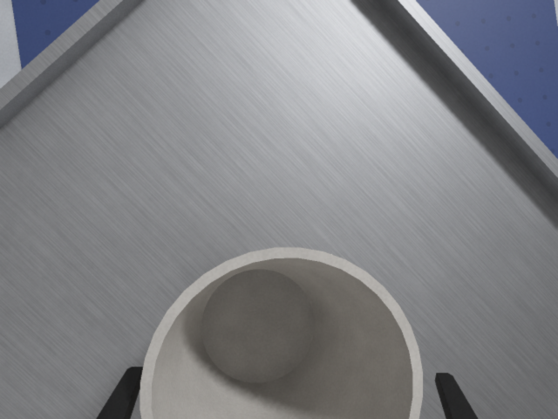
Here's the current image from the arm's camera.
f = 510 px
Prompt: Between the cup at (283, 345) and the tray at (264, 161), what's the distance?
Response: 0.083 m

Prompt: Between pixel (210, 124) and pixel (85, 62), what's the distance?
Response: 0.059 m

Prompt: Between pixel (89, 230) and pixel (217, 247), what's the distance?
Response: 0.055 m

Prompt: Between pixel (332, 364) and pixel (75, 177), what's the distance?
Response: 0.133 m

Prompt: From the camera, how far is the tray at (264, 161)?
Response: 0.229 m

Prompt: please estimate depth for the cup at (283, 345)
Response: 0.225 m

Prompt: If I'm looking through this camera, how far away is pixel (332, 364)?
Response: 0.201 m

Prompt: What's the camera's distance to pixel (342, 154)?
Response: 0.234 m

